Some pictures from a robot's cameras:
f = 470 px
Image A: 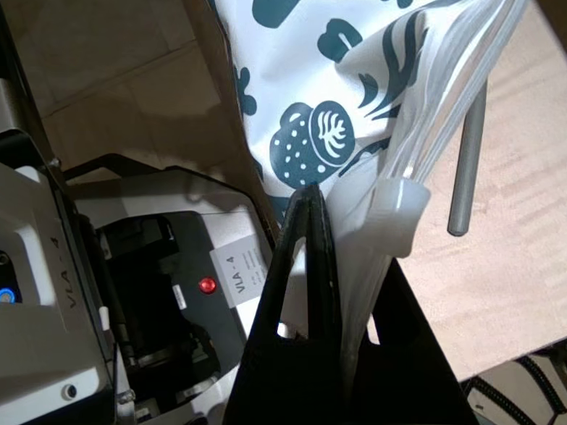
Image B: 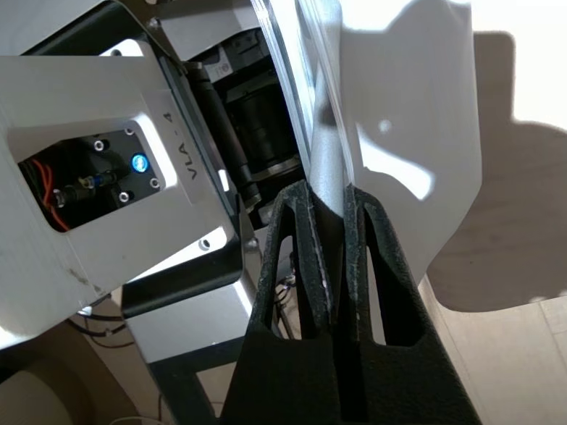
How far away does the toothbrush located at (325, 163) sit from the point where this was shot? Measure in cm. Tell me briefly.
12.5 centimetres.

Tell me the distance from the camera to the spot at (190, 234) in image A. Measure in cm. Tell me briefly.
Around 81.3 centimetres.

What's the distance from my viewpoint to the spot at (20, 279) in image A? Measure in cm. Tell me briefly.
36.6 centimetres from the camera.

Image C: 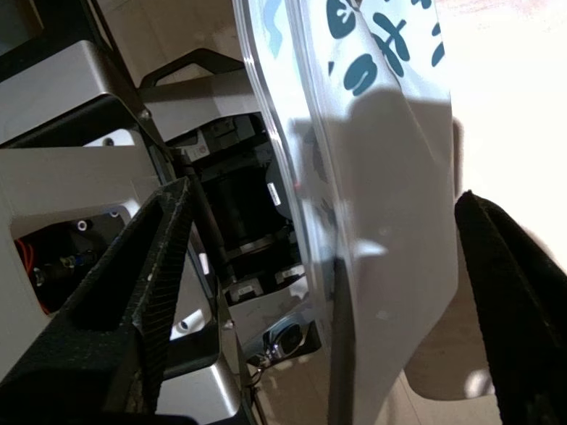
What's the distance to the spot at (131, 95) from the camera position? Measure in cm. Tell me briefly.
Approximately 44.5 centimetres.

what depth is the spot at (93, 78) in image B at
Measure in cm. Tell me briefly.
32.3 centimetres or so.

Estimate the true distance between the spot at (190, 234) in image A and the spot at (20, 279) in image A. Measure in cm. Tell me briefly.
It's about 45.0 centimetres.

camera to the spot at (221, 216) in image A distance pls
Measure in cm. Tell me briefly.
Looks like 80.4 centimetres.

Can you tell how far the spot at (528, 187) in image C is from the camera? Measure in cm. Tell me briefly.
Close to 25.6 centimetres.

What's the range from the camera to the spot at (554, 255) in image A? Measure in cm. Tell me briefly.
26.5 centimetres from the camera.

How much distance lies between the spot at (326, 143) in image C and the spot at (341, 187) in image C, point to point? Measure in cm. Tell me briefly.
Close to 1.5 centimetres.

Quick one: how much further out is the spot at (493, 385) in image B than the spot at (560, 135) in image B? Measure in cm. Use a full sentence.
The spot at (493, 385) in image B sits 85.5 centimetres further back.

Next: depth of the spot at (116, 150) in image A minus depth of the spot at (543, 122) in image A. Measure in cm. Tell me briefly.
By about 82.1 centimetres.

